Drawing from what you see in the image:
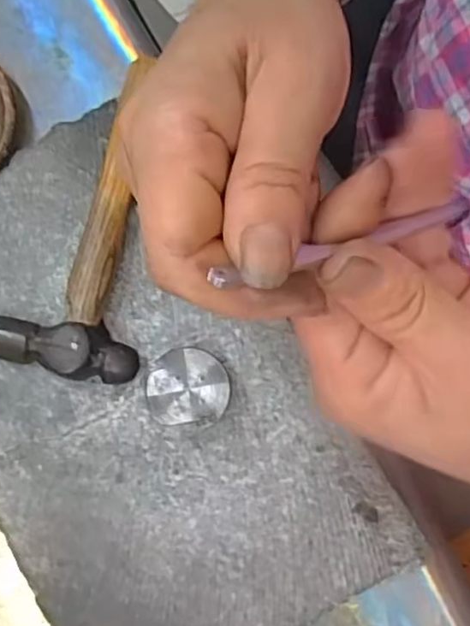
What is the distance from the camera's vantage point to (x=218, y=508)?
0.880 feet

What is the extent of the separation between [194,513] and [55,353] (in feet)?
0.294

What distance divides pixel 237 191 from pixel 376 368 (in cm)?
7.2

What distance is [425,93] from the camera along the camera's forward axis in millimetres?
294

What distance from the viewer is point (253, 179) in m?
0.167

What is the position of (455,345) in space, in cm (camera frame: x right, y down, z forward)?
(6.1, 0.9, 18.6)

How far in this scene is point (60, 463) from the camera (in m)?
0.265

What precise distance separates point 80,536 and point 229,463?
0.070 metres

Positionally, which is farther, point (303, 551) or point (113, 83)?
point (113, 83)

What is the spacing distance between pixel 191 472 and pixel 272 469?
0.115 feet

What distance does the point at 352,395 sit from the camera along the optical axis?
200 millimetres

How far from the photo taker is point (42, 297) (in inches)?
10.98

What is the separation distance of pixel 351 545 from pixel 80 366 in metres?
0.136

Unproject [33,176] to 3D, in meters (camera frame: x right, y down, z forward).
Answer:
(-0.098, -0.066, 0.292)

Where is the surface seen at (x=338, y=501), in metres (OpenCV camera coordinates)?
(0.042, 0.080, 0.275)

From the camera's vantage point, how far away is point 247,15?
0.565 ft

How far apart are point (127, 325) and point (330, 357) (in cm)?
11.4

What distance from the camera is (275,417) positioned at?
27.9cm

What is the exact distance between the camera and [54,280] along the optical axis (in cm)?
28.1
